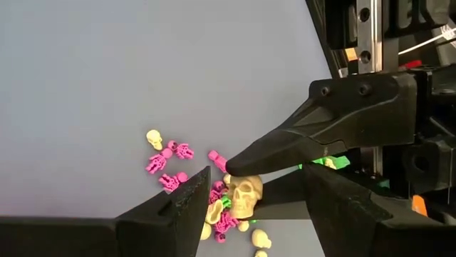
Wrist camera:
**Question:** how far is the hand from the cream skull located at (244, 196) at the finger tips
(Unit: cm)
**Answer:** Distance is 1.3 cm.

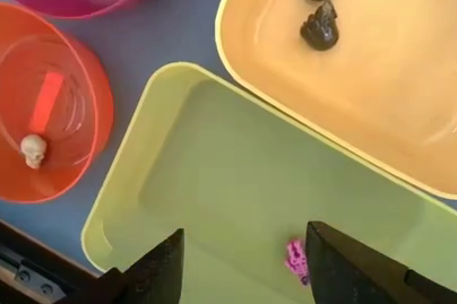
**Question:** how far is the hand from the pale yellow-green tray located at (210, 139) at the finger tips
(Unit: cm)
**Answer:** Distance is 14.2 cm.

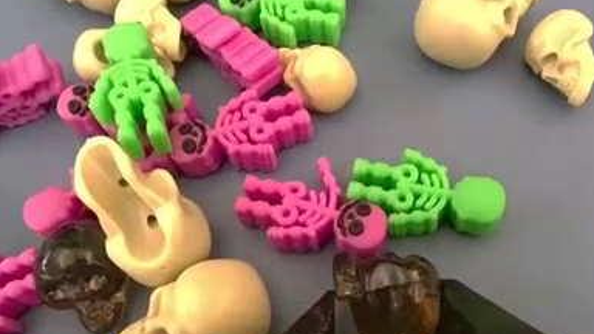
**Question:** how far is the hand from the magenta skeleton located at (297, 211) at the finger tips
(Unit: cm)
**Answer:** Distance is 2.6 cm.

